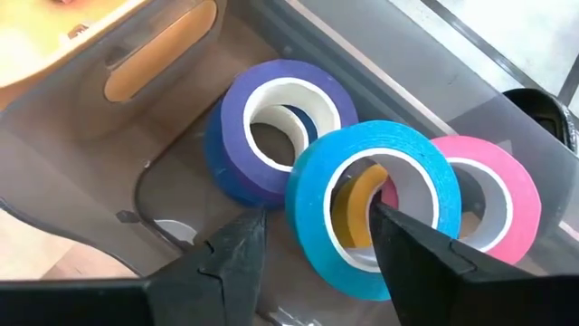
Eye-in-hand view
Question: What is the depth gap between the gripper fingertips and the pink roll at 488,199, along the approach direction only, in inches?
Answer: Approx. 0.8 inches.

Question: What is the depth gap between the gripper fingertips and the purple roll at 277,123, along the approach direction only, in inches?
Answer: Approx. 2.7 inches.

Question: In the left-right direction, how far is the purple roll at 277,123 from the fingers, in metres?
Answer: My estimate is 0.022 metres to the left.

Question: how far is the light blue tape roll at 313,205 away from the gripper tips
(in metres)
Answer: It measures 0.013 metres.

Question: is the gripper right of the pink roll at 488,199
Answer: No.

